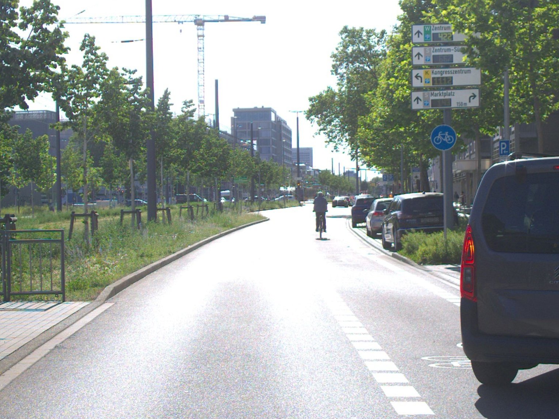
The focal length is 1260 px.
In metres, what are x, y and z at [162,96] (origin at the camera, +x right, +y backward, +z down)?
(-4.23, -45.48, -4.09)

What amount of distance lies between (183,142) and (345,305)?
3471 centimetres

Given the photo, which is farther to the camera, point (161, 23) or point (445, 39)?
point (161, 23)

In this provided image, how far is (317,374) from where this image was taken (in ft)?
34.0

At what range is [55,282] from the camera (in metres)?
18.9

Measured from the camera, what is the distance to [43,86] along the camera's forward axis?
65.8 feet

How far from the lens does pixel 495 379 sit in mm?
9404

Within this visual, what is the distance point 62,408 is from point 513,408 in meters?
3.15

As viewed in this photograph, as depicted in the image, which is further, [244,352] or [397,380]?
[244,352]

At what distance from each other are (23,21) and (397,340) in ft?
31.5

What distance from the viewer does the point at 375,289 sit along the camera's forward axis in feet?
65.7

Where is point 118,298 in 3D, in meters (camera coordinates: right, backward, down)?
(-2.23, -17.33, 1.23)

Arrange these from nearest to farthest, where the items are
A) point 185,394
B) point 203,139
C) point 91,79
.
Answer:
point 185,394, point 91,79, point 203,139

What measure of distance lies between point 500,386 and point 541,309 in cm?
87

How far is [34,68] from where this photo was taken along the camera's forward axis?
19.6 meters

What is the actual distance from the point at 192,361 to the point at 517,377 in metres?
2.98

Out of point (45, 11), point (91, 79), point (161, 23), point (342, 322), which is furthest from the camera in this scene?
point (161, 23)

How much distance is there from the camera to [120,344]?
1221 centimetres

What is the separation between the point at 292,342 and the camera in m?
12.6

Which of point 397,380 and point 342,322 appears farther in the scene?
point 342,322

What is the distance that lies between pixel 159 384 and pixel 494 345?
8.76ft

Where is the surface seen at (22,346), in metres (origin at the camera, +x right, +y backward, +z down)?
(-2.43, -11.83, 1.29)

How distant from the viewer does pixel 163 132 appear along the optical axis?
45433 mm
